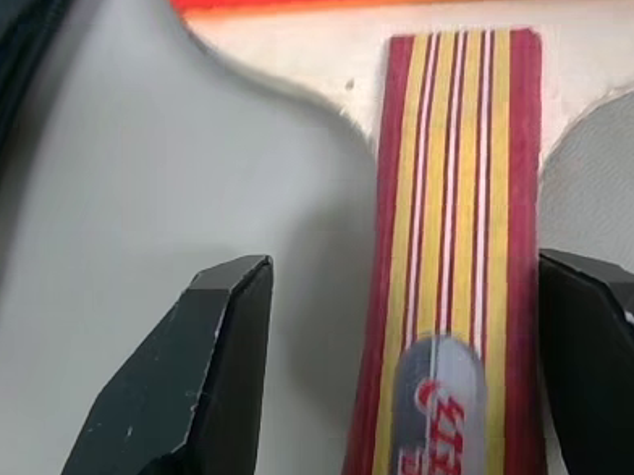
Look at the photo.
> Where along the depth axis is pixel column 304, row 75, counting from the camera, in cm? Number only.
11.7
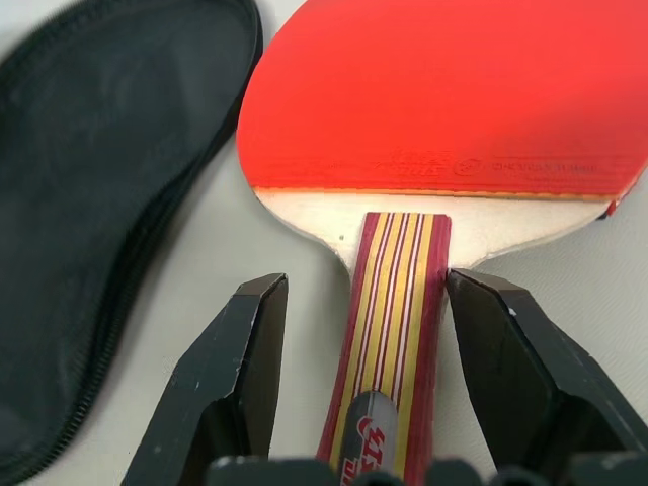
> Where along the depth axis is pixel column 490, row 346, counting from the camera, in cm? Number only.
7.7
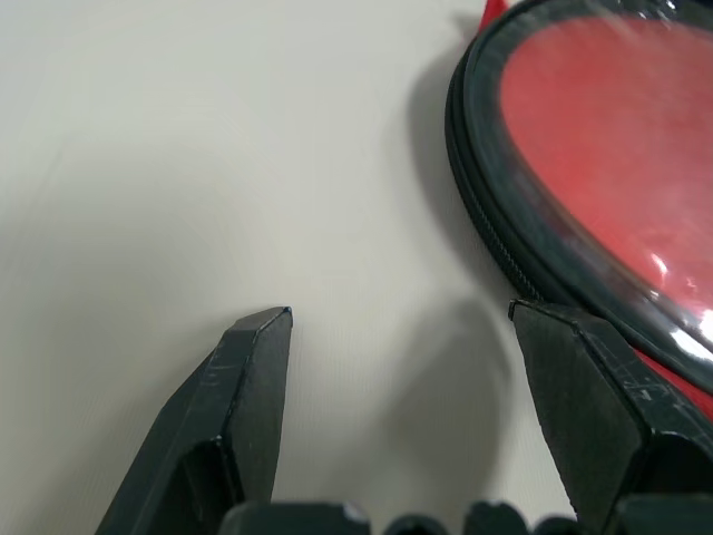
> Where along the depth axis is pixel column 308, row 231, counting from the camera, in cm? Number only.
12.0
